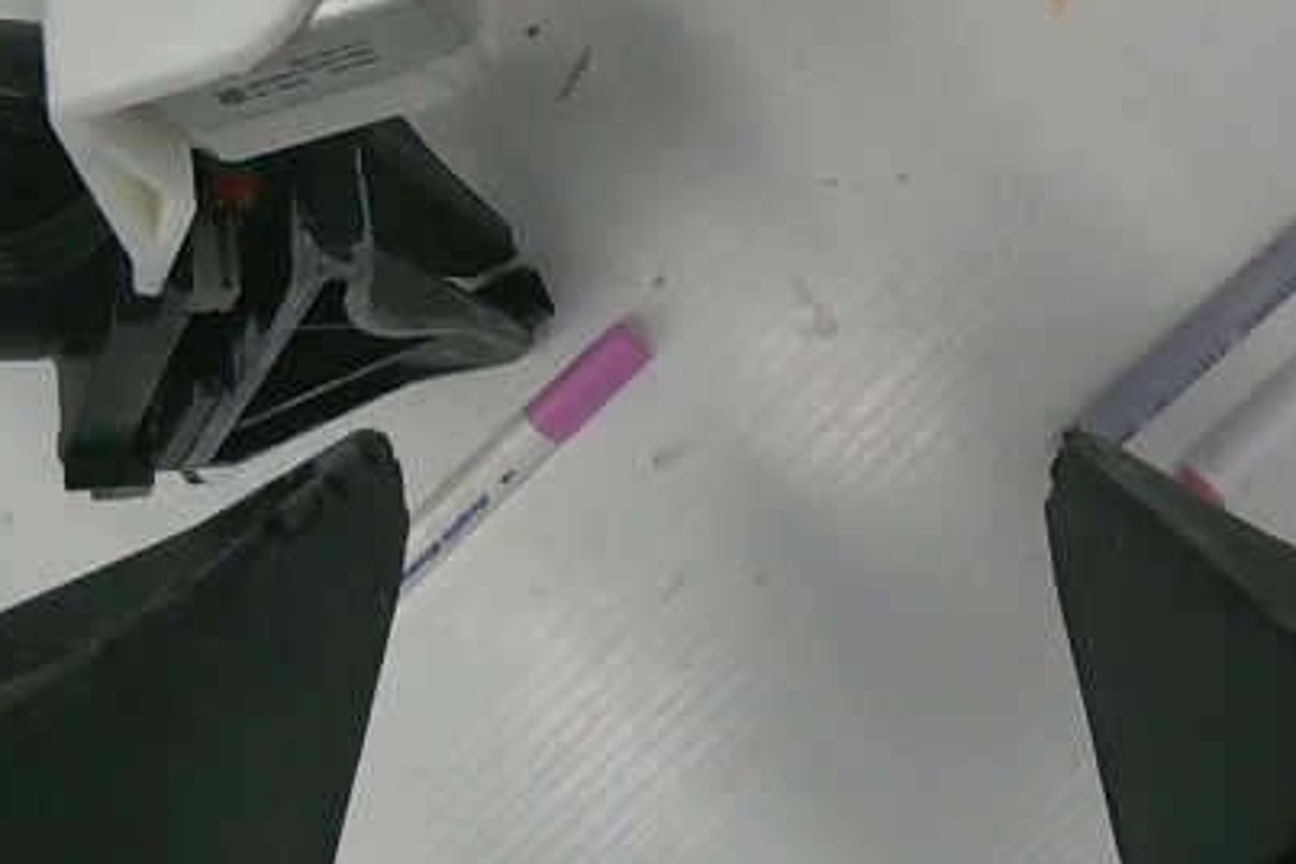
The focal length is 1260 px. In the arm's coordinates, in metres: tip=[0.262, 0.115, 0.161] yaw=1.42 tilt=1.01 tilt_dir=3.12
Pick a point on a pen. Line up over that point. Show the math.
Pen: pixel (1246, 301)
Where the gripper would land: (854, 460)
Offset right in the image ≈ 0.088 m
Offset up in the image ≈ 0.036 m
Image right, in the arm's axes = (cos(yaw), sin(yaw)) = (cos(1.42), sin(1.42)) = (0.150, 0.989)
Image up, in the arm's axes = (-sin(yaw), cos(yaw)) = (-0.989, 0.150)
Move = offset right × image right + offset up × image up = 0.088 × (0.150, 0.989) + 0.036 × (-0.989, 0.150) = (-0.022, 0.092) m
Goal = tip + move = (0.262, 0.115) + (-0.022, 0.092) = (0.240, 0.207) m
Distance to move = √((-0.022)² + 0.092²) = 0.095 m
Already lined up (within 0.02 m)? 0.095 ≥ 0.02, so no
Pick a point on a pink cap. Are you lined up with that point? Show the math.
Pink cap: pixel (610, 365)
Where the gripper would land: (854, 460)
Offset right in the image ≈ -0.056 m
Offset up in the image ≈ 0.023 m
Image right, in the arm's axes = (cos(yaw), sin(yaw)) = (cos(1.42), sin(1.42)) = (0.150, 0.989)
Image up, in the arm's axes = (-sin(yaw), cos(yaw)) = (-0.989, 0.150)
Move = offset right × image right + offset up × image up = -0.056 × (0.150, 0.989) + 0.023 × (-0.989, 0.150) = (-0.031, -0.052) m
Goal = tip + move = (0.262, 0.115) + (-0.031, -0.052) = (0.231, 0.063) m
Distance to move = √((-0.031)² + (-0.052)²) = 0.061 m
Lined up (within 0.02 m)? 0.061 ≥ 0.02, so no
